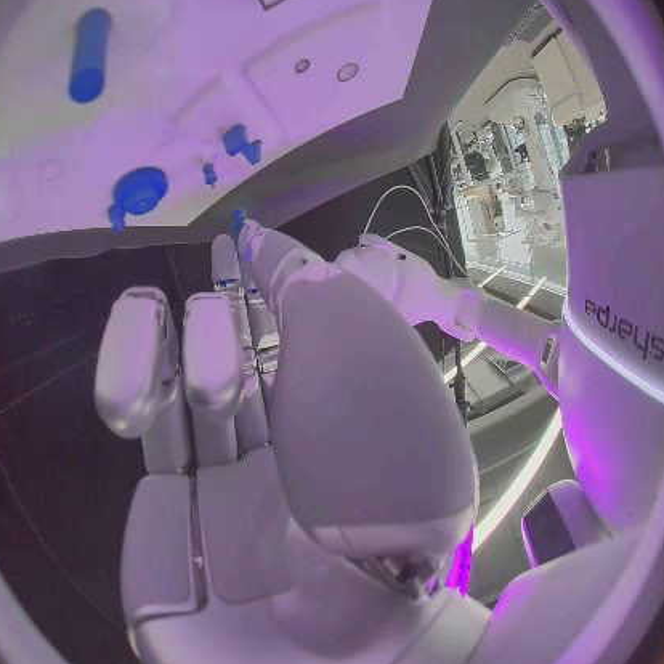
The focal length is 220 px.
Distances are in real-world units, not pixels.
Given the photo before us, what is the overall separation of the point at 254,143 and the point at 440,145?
63.2 centimetres

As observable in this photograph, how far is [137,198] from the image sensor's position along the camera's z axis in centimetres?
14.4

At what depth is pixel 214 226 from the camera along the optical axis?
16.42 inches

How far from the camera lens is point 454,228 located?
131.0 centimetres

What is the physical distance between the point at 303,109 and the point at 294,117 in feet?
0.046

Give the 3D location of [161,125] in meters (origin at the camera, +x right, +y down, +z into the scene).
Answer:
(-0.138, -0.136, 0.109)

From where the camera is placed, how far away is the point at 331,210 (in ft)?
2.302

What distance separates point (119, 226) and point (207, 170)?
0.118 m

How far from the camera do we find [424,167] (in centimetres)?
64.6

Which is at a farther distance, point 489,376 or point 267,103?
point 489,376

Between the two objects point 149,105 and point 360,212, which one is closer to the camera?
point 149,105

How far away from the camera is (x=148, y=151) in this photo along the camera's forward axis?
123 mm

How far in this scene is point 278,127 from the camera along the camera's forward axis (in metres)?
0.195

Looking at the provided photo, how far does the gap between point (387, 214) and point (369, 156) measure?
290 millimetres

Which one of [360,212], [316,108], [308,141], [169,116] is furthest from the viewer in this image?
[360,212]

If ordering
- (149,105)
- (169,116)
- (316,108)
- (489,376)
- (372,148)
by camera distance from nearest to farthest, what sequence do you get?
(149,105) < (169,116) < (316,108) < (372,148) < (489,376)

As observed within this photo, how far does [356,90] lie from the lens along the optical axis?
0.600 ft

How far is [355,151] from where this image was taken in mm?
365

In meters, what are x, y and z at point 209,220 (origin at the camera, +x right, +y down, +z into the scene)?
(-0.247, -0.180, 0.369)

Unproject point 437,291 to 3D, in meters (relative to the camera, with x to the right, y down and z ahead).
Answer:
(0.207, -0.061, 0.398)

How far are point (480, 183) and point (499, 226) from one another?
564mm

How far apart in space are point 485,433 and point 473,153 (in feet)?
10.981

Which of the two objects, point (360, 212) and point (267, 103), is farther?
point (360, 212)
